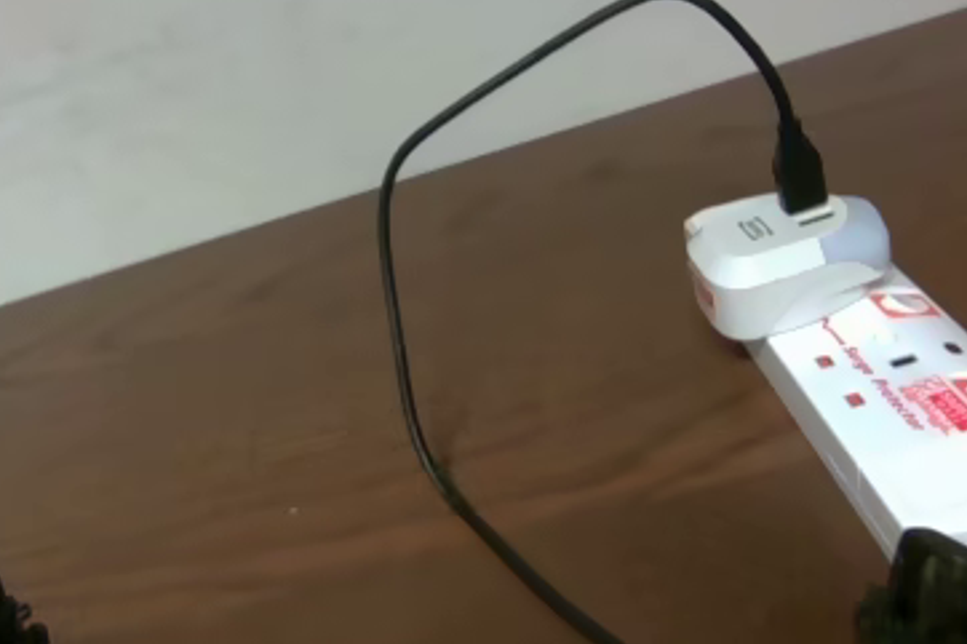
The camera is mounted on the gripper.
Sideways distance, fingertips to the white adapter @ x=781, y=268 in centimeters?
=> 12.9 centimetres to the right.
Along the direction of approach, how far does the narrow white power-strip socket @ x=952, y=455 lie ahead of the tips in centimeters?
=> 14.4 centimetres.
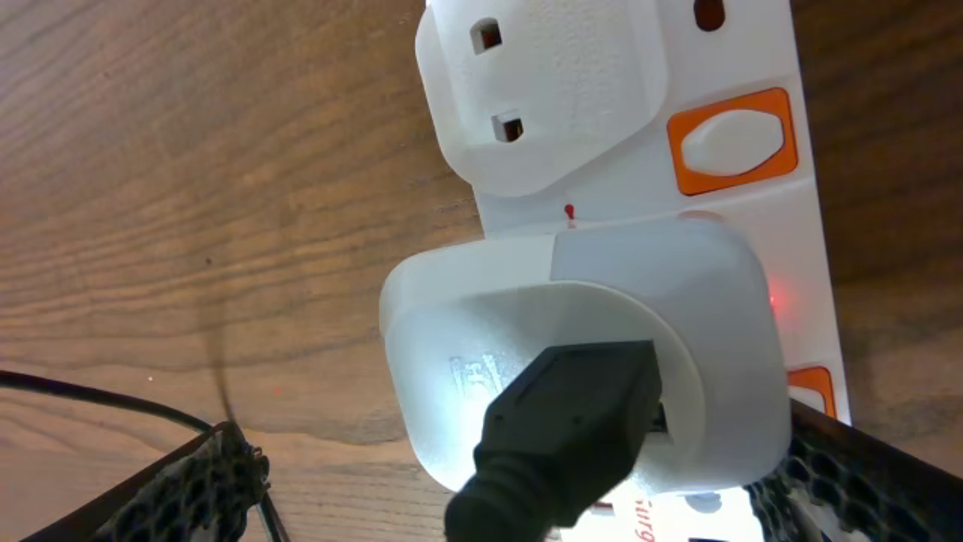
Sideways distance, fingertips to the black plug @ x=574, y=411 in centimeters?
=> 1.1 centimetres to the right.
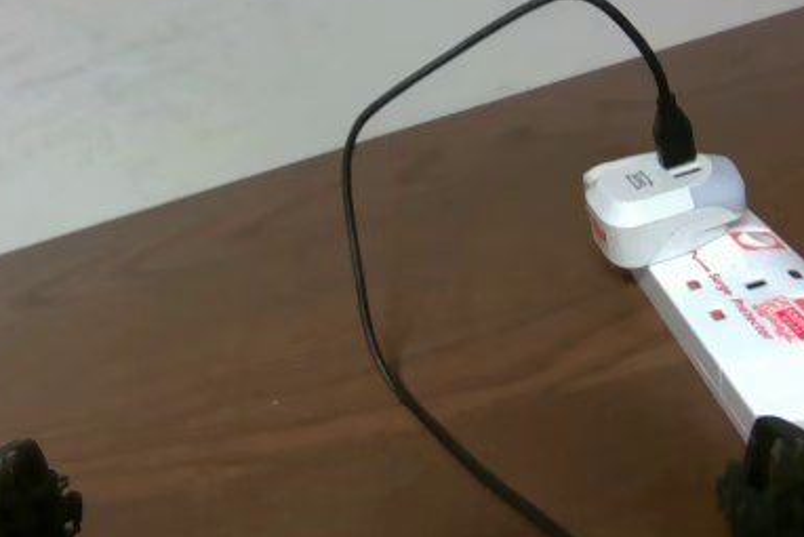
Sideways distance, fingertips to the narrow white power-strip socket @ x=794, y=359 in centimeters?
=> 15.6 centimetres to the right.
